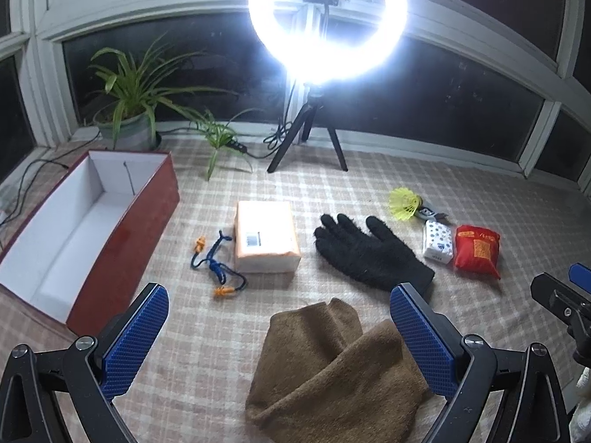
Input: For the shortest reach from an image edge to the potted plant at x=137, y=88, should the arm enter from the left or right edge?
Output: Left.
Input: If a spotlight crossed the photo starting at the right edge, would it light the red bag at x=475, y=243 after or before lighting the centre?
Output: Before.
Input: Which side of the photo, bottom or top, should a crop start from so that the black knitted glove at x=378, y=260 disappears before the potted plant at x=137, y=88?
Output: Bottom.
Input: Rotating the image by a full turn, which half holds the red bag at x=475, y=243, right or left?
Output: Right.
